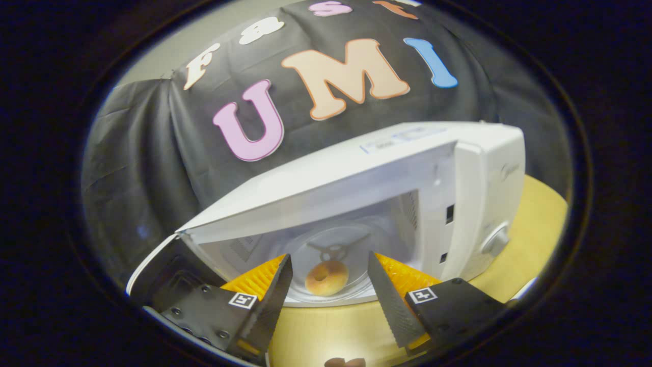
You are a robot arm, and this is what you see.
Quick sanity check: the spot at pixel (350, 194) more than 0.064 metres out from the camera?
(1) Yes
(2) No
1
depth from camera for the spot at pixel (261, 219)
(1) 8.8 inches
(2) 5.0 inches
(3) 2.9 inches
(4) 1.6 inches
2
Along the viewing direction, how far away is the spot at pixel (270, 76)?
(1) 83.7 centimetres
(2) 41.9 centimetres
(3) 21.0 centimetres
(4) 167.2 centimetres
2
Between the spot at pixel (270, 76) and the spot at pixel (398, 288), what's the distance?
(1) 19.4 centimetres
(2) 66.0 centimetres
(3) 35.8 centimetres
2
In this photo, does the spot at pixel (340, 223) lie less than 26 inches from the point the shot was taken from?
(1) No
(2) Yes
2
